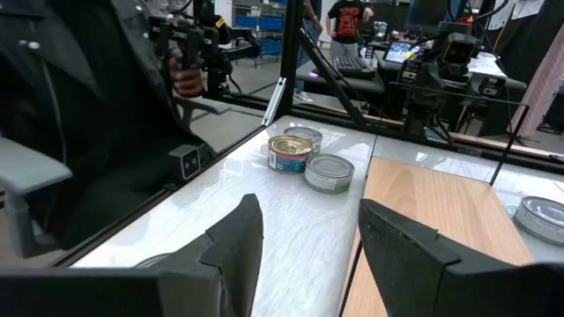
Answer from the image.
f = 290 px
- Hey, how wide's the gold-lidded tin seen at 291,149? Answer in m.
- 0.076 m
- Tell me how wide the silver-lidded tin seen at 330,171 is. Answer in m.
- 0.079 m
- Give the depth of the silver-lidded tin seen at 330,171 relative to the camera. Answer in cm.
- 48.6 cm
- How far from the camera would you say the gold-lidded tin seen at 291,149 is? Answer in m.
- 0.530 m
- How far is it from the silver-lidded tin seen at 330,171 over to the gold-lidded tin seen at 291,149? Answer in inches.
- 3.4 in
